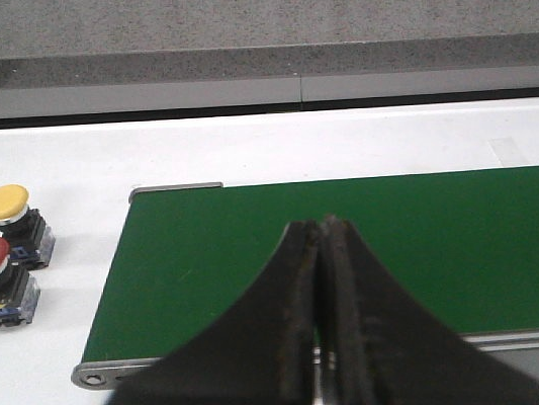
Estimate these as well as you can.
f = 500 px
In standard image coordinates, is the x value of the yellow button at (x=10, y=197) greater than half the image width? -> no
Which side of the image centre is crowded by the red button at (x=1, y=247), left or right? -> left
To get the yellow button at (x=10, y=197) out of the picture by the shortest sideways route, do I slide it right or left? -> left
